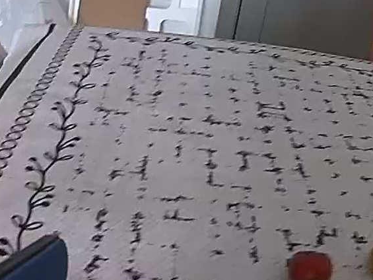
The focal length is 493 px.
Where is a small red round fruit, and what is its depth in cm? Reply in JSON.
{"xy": [309, 271], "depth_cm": 25.1}
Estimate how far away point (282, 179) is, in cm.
33.4
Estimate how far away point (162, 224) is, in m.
0.274
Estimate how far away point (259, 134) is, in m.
0.384
